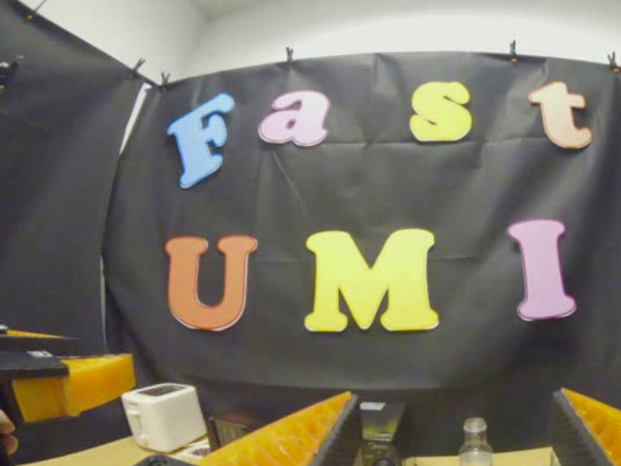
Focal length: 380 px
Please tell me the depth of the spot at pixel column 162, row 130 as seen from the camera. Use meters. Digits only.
1.48
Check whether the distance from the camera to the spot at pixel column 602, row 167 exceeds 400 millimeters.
Yes.
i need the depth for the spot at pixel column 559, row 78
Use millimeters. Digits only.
1076
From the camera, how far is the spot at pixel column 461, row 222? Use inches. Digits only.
40
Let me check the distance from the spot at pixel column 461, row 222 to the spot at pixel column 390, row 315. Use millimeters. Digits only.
371
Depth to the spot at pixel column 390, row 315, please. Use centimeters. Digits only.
99
